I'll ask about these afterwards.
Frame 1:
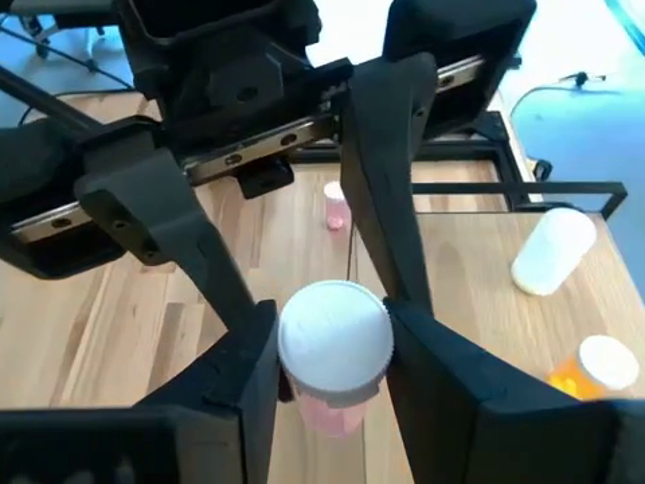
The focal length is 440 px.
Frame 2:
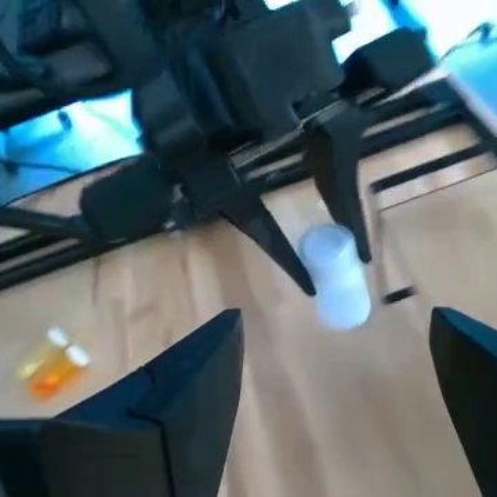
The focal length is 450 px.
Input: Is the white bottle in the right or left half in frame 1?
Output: Right.
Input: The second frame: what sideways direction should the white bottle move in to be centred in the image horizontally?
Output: Left.
